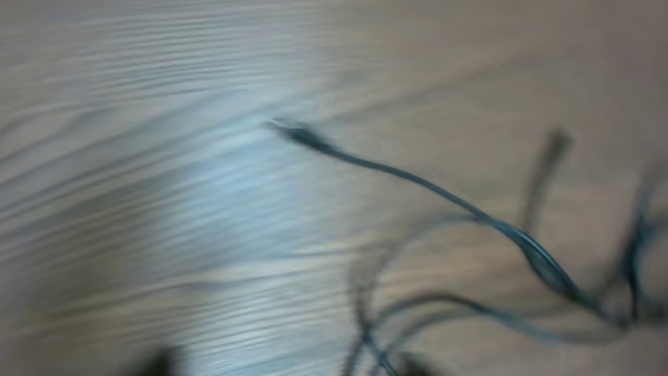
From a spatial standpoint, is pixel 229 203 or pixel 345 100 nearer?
pixel 229 203

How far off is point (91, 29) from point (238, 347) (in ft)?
0.770

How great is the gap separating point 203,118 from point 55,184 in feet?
0.342

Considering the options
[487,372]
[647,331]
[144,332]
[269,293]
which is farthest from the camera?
[647,331]

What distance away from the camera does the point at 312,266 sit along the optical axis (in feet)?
1.076

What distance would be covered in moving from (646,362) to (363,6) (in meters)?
0.414

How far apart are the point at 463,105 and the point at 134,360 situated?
1.021ft

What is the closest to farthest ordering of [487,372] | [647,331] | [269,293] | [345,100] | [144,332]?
[144,332], [269,293], [345,100], [487,372], [647,331]

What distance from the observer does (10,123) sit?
0.264 metres

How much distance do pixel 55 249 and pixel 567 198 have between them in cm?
40.7

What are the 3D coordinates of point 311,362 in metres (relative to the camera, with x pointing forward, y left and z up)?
(0.326, 0.017, -0.129)

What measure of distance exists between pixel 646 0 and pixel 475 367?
1.204 ft

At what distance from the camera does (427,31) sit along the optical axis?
14.39 inches

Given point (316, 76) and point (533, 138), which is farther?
point (533, 138)

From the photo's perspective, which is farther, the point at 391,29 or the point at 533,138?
the point at 533,138

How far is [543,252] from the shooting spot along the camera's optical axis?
1.309 ft

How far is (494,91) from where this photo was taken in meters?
0.386

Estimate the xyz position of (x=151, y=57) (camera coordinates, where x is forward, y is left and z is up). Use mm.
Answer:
(294, 122, 87)

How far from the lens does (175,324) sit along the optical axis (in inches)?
11.56

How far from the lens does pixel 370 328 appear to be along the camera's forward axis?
342 mm

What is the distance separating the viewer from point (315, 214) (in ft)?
1.082

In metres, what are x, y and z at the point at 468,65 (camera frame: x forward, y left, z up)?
(0.378, -0.107, 0.098)

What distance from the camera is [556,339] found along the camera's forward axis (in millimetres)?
402
